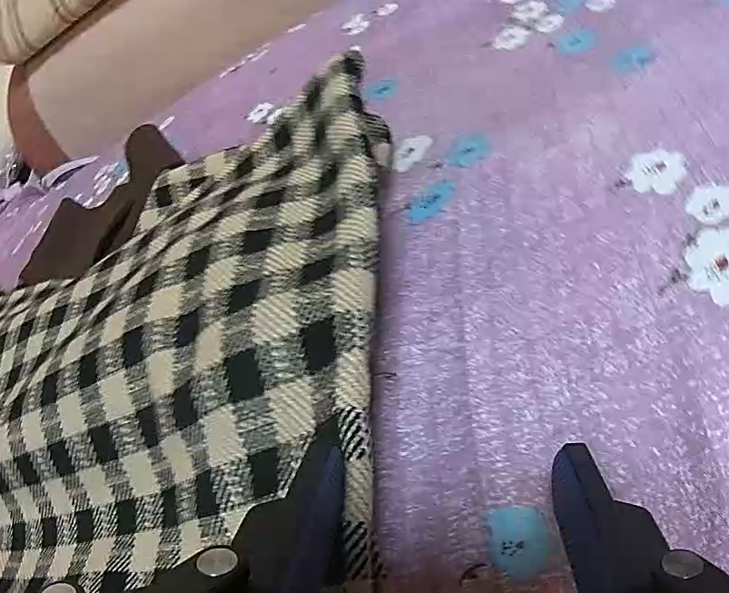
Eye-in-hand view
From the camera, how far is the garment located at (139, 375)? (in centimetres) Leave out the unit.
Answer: 18.1
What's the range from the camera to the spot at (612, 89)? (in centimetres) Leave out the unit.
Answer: 22.1
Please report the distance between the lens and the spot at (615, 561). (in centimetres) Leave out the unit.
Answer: 7.2
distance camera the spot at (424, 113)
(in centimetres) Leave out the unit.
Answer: 28.4
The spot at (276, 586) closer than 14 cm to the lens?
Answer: Yes.
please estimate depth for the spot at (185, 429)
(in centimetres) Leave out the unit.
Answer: 16.6
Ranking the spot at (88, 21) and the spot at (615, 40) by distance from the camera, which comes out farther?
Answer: spot at (88, 21)
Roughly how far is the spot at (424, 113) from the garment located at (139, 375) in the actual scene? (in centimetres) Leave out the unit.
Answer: 19.5
